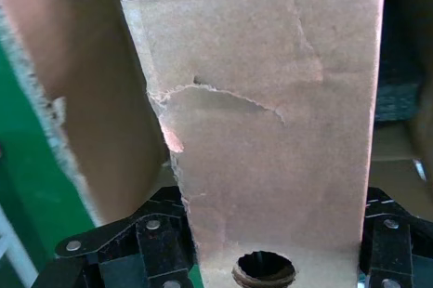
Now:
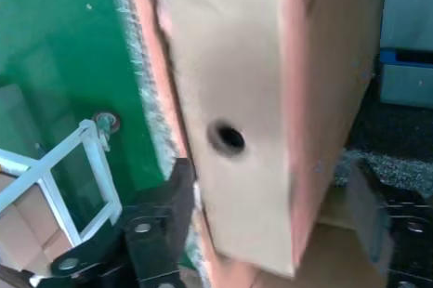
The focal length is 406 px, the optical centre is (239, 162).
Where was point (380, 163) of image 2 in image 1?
hidden
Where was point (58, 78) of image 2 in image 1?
out of view
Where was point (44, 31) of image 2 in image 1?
out of view
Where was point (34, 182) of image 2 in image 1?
out of view
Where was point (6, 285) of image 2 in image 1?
out of view
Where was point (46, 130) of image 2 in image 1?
out of view
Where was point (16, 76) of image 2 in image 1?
out of view
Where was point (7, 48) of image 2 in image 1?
out of view
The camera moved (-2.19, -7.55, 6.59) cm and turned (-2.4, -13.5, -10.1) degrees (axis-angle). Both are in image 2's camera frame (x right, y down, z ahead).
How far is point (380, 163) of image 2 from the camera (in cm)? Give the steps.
Match in image 1: hidden, so can't triangulate
Depth: about 32.0 cm
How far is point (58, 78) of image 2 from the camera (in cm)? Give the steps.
Match in image 1: out of view, so can't triangulate
Depth: about 156.5 cm
